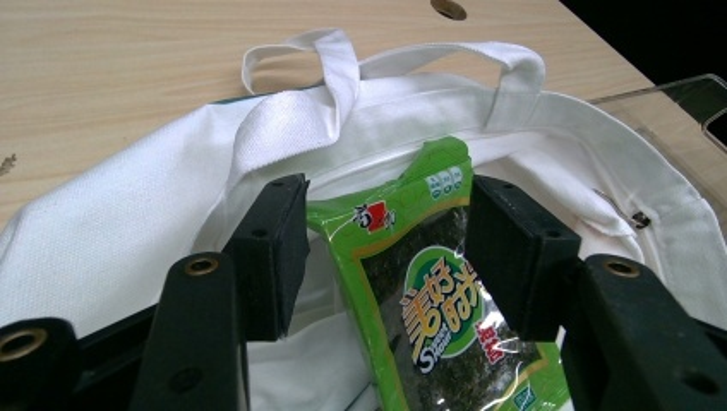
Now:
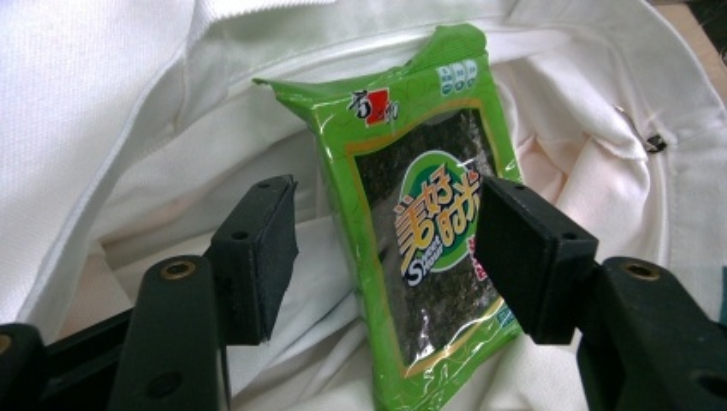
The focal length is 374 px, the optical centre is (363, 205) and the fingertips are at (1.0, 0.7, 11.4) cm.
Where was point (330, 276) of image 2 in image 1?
[348, 369]
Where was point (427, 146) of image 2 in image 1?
[425, 243]
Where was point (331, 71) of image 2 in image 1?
[339, 186]
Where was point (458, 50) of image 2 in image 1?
[443, 160]
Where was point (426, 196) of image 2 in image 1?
[429, 287]
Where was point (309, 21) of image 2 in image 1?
[318, 154]
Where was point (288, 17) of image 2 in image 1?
[302, 156]
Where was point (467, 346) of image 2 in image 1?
out of view
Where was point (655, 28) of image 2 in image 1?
[610, 125]
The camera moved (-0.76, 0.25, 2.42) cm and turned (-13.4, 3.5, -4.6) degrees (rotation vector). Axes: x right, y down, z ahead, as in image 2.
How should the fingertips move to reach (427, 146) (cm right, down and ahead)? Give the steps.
Match in image 1: (425, 243)
Lens distortion: small
With the camera's turn undone = (425, 243) rotated by (13.4, -3.5, 4.6) degrees = (402, 159)
Parallax in x = 402 - 427 = -25 px
Pixels from centre = 402 - 363 = 39 px
Depth = (focal length * move right - pixels from centre * move ahead) / parallax = (374 * (-0.76) - 39 * 2.42) / (-25) = (-284.24 - 94.38) / (-25) = -378.62 / (-25) = 15.1 cm
Right of the camera = (x - centre x) * depth / focal length = (427 - 363) * 15.1 / 374 = 2.6 cm
Down from the camera = (y - centre y) * depth / focal length = (146 - 205) * 15.1 / 374 = -2.4 cm
From the fingertips = (right, down, depth) - fingertips = (2.6, -2.4, 15.1) - (1.0, 0.7, 11.4) = (1.6, -3.1, 3.7) cm
Would closing now pinch that exact spot? no
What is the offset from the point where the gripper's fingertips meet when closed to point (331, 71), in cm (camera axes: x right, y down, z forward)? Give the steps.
Match in image 1: (339, 186)
Lens distortion: small, but the parallax is too slight for a reliable depth
Depth by eye ≈ 15.7 cm
Right of the camera = (x - centre x) * depth / focal length = (331 - 363) * 15.7 / 374 = -1.3 cm
Down from the camera = (y - centre y) * depth / focal length = (71 - 205) * 15.7 / 374 = -5.6 cm
From the fingertips = (right, down, depth) - fingertips = (-1.3, -5.6, 15.7) - (1.0, 0.7, 11.4) = (-2.3, -6.3, 4.3) cm
Would closing now pinch that exact spot? no
